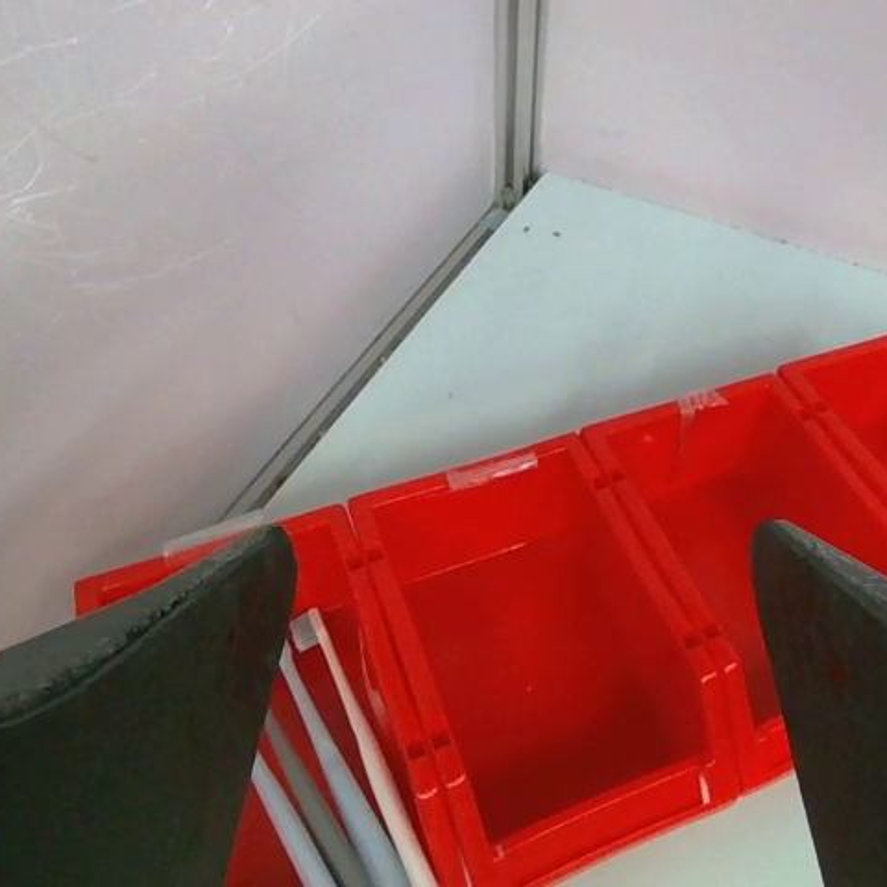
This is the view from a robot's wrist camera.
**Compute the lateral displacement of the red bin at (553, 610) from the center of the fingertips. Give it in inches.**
Approximately 0.6 in right.

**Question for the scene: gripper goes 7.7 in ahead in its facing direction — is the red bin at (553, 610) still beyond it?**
no

